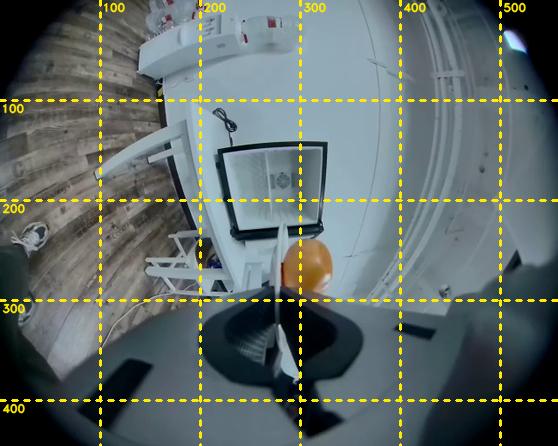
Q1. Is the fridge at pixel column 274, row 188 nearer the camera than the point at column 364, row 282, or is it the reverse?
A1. the fridge at pixel column 274, row 188

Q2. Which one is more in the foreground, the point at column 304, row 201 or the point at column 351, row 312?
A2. the point at column 351, row 312

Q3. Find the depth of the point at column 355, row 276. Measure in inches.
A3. roughly 83.8 inches

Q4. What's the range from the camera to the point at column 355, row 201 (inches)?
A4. roughly 53.9 inches

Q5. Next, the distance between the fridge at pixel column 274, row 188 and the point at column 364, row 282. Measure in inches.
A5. roughly 107.5 inches

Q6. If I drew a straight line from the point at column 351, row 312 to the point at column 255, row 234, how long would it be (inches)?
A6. roughly 24.3 inches

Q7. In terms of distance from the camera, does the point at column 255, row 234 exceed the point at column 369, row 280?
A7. no

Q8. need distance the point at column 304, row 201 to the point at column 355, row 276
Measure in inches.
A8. roughly 84.2 inches

